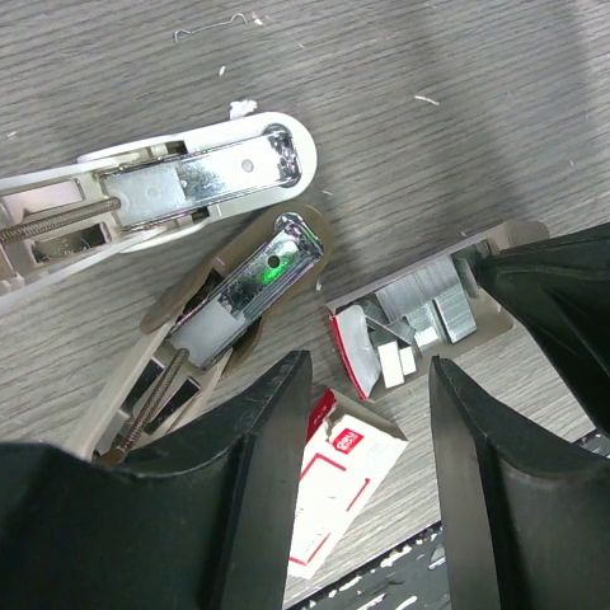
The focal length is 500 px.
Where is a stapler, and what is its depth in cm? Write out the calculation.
Pixel: (136, 196)
Edge pixels: (119, 146), (147, 247)
Size in pixels = sqrt((147 - 119)^2 + (247 - 146)^2) = 105 px
Real size ≈ 2.6 cm
Depth = focal length * real size / size in pixels = 500 * 2.6 / 105 = 12.4 cm
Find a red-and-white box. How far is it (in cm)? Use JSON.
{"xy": [353, 447], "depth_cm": 18.3}
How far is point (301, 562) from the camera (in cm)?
19.1
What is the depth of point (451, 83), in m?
0.179
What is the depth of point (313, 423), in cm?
18.5
